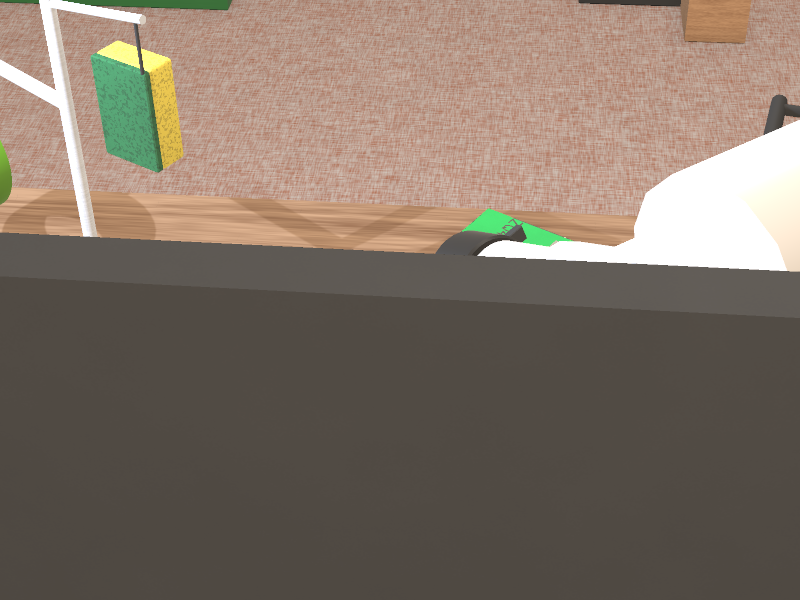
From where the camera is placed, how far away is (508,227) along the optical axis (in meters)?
1.381

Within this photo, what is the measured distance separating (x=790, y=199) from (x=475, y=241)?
29.8 centimetres

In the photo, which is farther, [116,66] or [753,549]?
[116,66]

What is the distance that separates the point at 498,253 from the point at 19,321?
0.421 meters

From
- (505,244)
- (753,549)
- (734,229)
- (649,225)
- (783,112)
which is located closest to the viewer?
(753,549)

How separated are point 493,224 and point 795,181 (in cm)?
86.8

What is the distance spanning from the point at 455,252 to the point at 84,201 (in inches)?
18.17

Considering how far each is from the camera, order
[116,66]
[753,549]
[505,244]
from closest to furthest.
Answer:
[753,549] → [505,244] → [116,66]

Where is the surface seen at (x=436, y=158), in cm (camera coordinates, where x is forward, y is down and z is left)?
(272.3, -27.3, -7.0)

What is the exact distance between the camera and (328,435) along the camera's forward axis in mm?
404

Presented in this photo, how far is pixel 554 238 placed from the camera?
1366 mm

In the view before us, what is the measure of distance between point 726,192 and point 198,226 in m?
0.969

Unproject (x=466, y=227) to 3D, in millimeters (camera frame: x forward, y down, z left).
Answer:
(1382, -71, -65)

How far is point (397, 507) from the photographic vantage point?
41.9 centimetres

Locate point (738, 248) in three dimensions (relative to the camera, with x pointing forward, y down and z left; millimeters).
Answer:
(522, -19, -125)

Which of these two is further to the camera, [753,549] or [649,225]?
[649,225]

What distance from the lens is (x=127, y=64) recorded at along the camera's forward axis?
1.035 m

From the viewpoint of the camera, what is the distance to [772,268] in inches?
20.08

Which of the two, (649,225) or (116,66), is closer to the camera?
(649,225)

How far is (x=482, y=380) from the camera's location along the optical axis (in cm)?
38.5

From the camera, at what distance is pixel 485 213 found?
1401mm

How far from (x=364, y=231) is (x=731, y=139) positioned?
1.529m

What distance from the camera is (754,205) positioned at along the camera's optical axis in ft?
1.672
